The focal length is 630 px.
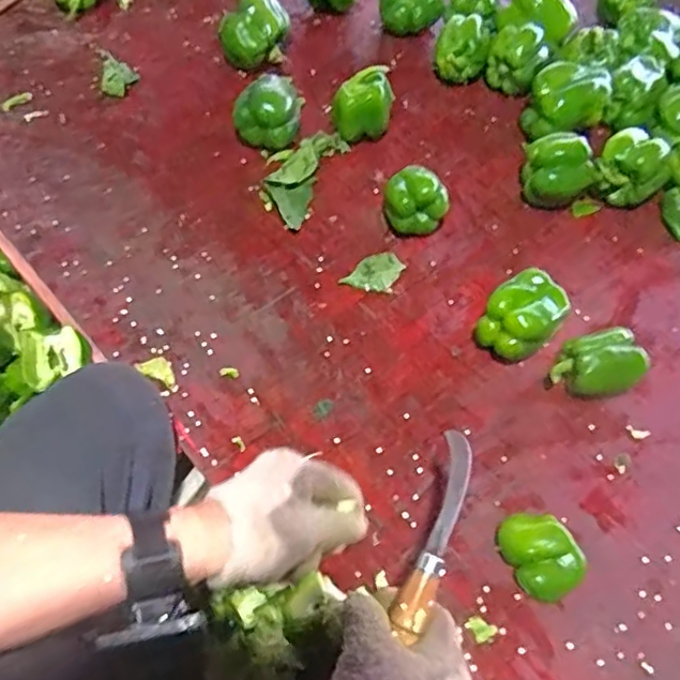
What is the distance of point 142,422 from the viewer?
50.7 cm

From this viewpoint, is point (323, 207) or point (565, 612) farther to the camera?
point (323, 207)

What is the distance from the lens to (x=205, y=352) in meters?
0.612

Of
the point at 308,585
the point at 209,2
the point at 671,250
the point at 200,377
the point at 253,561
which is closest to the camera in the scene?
the point at 253,561

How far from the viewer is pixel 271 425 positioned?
1.894 ft

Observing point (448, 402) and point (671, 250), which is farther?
point (671, 250)

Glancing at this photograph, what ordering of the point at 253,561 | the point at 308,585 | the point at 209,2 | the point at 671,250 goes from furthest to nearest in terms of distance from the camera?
the point at 209,2
the point at 671,250
the point at 308,585
the point at 253,561

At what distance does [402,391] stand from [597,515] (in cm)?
19.5

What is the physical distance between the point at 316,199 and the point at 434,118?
0.207 metres

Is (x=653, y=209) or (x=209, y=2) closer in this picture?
(x=653, y=209)

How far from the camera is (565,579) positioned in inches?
19.33

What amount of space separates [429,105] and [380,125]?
11.9 centimetres

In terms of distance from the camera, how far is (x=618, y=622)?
0.496 metres

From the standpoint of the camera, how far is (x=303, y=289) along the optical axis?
656mm

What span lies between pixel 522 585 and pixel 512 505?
68 millimetres

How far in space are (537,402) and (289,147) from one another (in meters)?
0.404

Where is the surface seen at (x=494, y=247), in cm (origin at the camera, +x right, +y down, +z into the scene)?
(16.3, -9.8, 69.3)

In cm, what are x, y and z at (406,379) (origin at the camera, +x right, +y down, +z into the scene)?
(6.2, 3.8, 60.9)

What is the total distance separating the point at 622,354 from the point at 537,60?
0.413 meters

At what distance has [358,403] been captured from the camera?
0.592 m

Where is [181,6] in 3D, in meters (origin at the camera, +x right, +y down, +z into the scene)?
(-0.229, -0.478, 0.909)

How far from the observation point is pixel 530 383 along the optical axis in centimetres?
61.1

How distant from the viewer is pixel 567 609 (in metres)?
0.500
